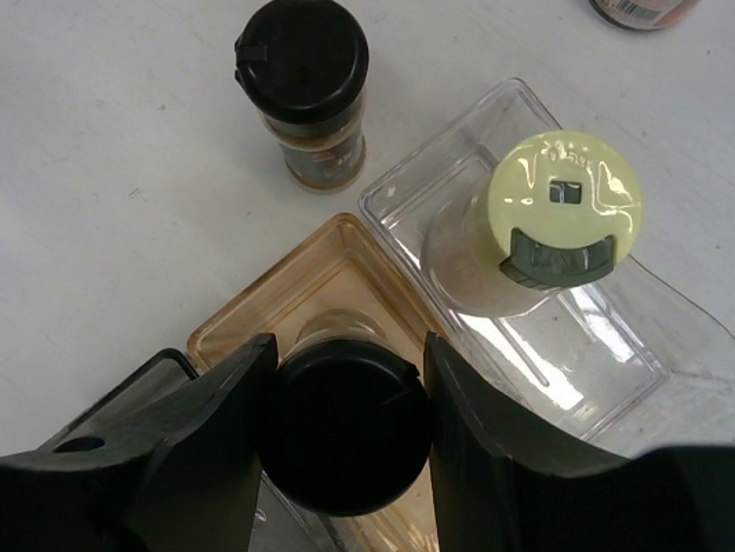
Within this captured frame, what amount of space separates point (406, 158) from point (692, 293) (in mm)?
158

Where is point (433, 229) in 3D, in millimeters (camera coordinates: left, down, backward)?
(-31, -21, -250)

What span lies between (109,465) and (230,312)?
0.467 ft

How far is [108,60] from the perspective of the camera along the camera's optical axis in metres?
0.274

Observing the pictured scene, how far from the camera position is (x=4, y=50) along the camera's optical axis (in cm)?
27.4

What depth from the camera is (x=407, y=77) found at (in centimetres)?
27.3

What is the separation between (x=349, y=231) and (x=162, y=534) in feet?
0.483

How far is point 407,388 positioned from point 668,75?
0.244m

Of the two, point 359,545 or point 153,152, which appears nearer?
point 359,545

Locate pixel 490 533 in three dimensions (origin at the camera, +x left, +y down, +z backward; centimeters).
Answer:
(-1.6, 3.3, -6.9)

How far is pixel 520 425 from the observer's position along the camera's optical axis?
3.38 inches

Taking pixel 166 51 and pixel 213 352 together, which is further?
pixel 166 51

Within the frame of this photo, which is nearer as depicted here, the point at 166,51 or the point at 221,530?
the point at 221,530

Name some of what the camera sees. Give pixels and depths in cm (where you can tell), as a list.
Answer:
- clear tray (703, 366)
- orange tray (293, 297): 26.2 cm

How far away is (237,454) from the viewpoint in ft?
0.352

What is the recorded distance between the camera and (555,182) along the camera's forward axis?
15.8 centimetres

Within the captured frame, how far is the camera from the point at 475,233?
6.85 inches

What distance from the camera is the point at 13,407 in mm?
261
